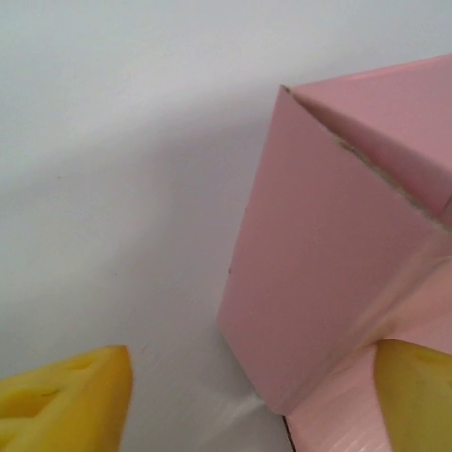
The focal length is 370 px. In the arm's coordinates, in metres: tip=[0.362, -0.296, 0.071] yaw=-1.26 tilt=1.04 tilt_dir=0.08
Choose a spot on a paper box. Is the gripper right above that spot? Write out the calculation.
Paper box: at (372, 209)
Spot straight below the gripper: (195, 389)
Error right in the picture ≈ 0.003 m
Error up in the picture ≈ 0.016 m
Picture right, in the arm's axes = (cos(yaw), sin(yaw)) = (cos(-1.26), sin(-1.26)) = (0.306, -0.952)
Picture up, in the arm's axes = (-sin(yaw), cos(yaw)) = (0.952, 0.306)
Move = error right · picture right + error up · picture up = 0.003 · (0.306, -0.952) + 0.016 · (0.952, 0.306) = (0.016, 0.002) m
Target = tip + move = (0.362, -0.296) + (0.016, 0.002) = (0.378, -0.294) m
Distance to move = √(0.016² + 0.002²) = 0.016 m
Lined up (within 0.02 m)? 0.016 < 0.02, so yes
